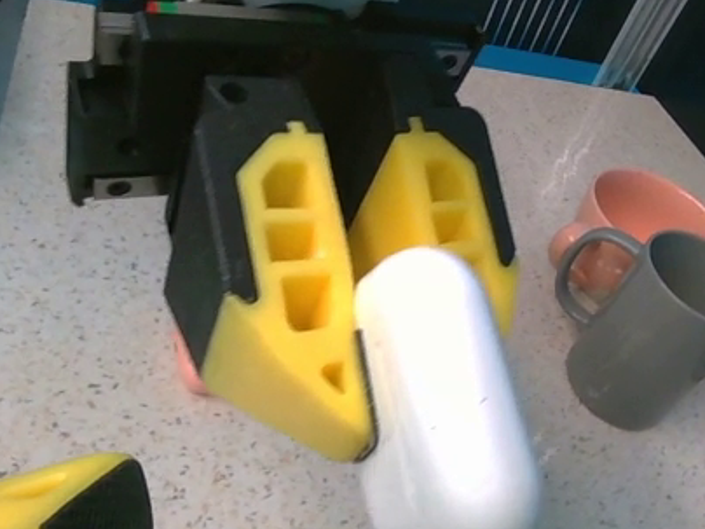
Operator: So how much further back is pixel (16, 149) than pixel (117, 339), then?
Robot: 82mm
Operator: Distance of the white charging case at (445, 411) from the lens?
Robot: 117mm
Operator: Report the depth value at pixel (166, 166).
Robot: 172mm
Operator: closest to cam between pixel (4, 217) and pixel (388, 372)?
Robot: pixel (388, 372)
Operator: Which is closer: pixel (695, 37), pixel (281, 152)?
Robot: pixel (281, 152)
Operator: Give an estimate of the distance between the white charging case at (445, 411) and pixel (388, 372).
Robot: 14mm
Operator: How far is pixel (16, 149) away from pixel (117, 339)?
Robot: 172mm
